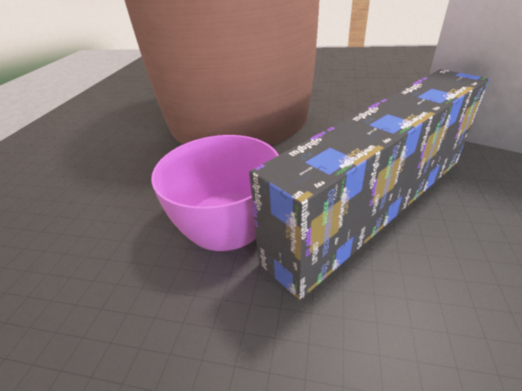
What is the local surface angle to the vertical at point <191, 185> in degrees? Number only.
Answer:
17
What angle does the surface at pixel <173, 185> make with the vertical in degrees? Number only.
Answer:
12
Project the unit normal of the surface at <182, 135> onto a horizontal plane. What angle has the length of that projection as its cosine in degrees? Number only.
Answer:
8
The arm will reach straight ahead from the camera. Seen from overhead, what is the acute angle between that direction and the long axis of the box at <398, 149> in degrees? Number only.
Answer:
52
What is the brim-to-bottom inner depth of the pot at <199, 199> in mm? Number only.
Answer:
58
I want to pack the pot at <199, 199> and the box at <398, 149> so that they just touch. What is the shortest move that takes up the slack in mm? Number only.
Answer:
8
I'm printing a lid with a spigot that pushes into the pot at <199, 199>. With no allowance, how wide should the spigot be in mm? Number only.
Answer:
100
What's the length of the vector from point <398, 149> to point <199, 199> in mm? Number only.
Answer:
185
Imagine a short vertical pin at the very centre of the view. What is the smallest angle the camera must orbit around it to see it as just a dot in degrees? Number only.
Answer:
51
